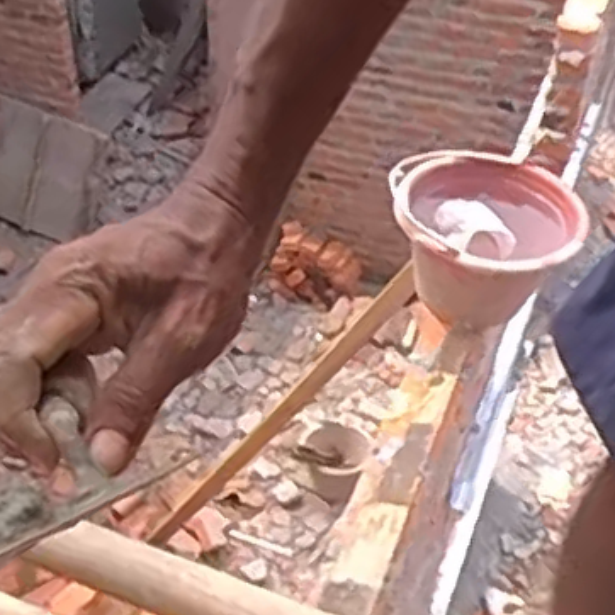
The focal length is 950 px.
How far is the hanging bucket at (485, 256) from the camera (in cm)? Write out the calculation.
Edge pixels: (393, 217), (589, 217)
True size ≈ 27.5 cm
Size in pixels = 589 - 393 = 196 px
Depth = focal length * true size / size in pixels = 950 * 27.5 / 196 = 133.3 cm
